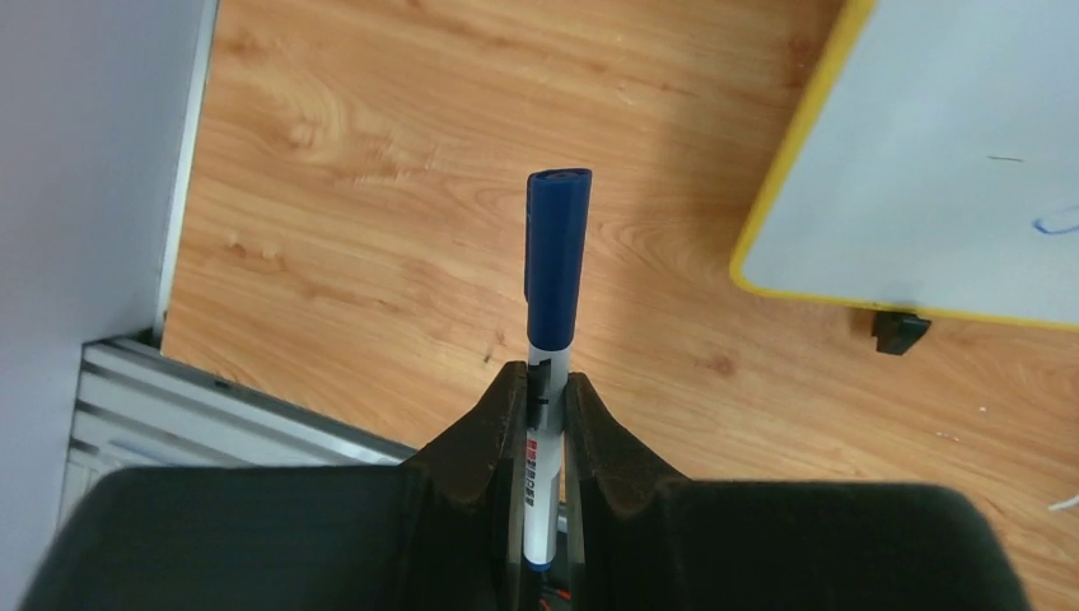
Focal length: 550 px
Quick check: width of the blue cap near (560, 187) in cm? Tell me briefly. 1.1 cm, roughly.
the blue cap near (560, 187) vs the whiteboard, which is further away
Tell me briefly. The whiteboard.
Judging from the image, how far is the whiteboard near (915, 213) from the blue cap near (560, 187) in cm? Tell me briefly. Just about 17.6 cm.
